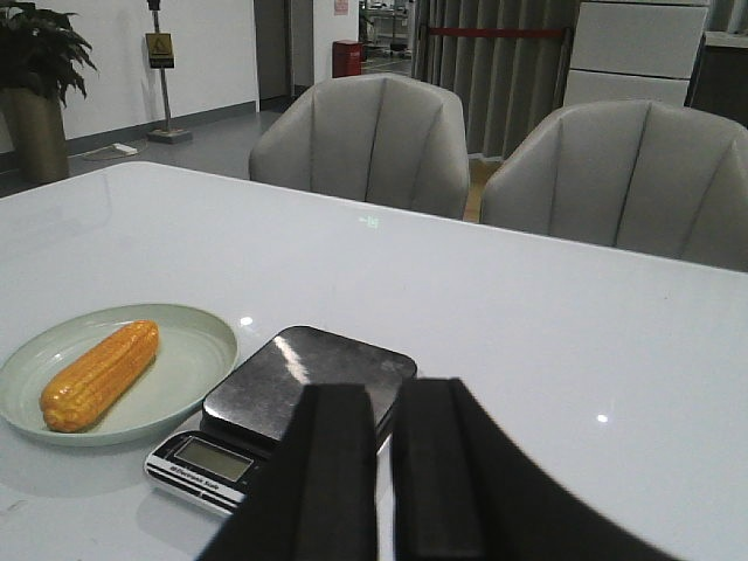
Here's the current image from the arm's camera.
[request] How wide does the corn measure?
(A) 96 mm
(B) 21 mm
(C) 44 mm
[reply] C
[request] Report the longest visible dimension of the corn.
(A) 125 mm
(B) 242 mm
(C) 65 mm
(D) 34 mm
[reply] A
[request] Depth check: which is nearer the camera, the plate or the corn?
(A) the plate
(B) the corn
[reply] B
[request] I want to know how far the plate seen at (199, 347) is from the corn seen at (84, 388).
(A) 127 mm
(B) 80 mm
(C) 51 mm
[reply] A
